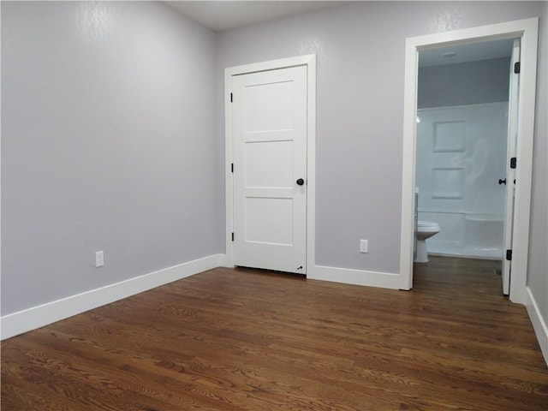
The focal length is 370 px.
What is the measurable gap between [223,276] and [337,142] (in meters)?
1.65

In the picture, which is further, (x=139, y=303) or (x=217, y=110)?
(x=217, y=110)

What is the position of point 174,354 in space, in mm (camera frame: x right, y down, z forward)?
(-519, 773, 1899)

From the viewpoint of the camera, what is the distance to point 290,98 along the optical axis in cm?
346

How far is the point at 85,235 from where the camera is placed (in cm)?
255

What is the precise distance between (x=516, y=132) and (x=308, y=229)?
1.83 m

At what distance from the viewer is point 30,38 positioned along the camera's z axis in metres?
2.18

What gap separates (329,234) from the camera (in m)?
3.36

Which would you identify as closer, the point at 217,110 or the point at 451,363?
the point at 451,363

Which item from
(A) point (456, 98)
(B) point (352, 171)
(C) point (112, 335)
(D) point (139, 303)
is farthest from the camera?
(A) point (456, 98)

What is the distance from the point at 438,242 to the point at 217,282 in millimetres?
3407

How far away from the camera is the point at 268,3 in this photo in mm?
3186

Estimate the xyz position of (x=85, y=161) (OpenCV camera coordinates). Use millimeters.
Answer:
(-1311, -306, 2535)

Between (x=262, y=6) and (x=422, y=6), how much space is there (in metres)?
1.34

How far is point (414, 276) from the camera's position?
354cm

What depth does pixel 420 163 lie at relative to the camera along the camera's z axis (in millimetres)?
5355

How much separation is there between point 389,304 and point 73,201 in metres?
2.34

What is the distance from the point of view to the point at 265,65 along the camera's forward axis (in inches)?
140

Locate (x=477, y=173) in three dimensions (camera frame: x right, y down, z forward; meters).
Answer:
(2.80, -0.44, 5.02)

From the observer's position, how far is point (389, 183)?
3.09 m

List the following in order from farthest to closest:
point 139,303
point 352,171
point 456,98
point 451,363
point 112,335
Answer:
point 456,98 → point 352,171 → point 139,303 → point 112,335 → point 451,363

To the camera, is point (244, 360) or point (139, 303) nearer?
point (244, 360)

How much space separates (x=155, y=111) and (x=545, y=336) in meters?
3.09
